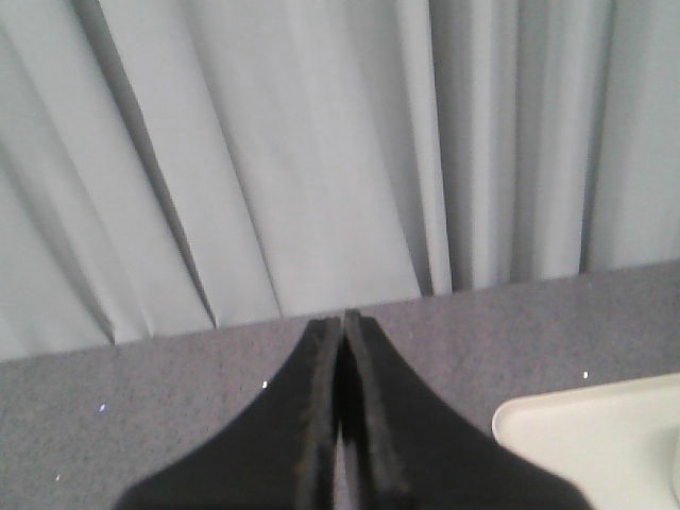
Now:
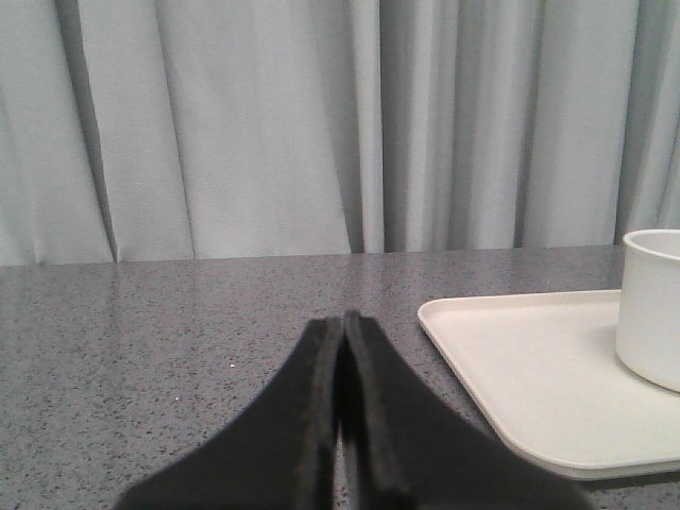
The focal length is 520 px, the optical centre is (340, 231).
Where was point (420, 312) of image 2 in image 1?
[494, 422]
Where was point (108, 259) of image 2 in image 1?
[209, 328]
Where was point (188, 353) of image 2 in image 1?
hidden
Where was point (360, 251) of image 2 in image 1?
[429, 292]
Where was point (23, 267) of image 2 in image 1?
[140, 342]
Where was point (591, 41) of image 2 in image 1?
[665, 68]
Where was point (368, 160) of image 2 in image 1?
[431, 215]
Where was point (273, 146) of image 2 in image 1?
[339, 217]
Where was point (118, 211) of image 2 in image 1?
[211, 291]
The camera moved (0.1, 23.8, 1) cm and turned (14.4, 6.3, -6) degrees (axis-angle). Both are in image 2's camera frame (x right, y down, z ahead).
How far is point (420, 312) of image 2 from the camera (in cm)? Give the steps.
In image 1: (494, 422)
Lens distortion: small
Without the rotation = (494, 422) rotated by (-14.4, -6.3, 6) degrees = (420, 596)
Parallax in y = 596 − 312 = 284 px
Pixels from centre = 596 − 231 = 365 px
Depth = (focal length × move down − pixels from centre × move ahead) / parallax = (520 × 23.8 − 365 × 1) / 284 = (12376 − 365) / 284 = 12011 / 284 = 42.3 cm
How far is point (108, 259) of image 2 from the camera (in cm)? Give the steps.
In image 1: (209, 328)
Lens distortion: small
Without the rotation = (209, 328) rotated by (-14.4, -6.3, 6) degrees = (114, 460)
Parallax in y = 460 − 259 = 201 px
Pixels from centre = 460 − 231 = 229 px
Depth = (focal length × move down − pixels from centre × move ahead) / parallax = (520 × 23.8 − 229 × 1) / 201 = (12376 − 229) / 201 = 12147 / 201 = 60.4 cm
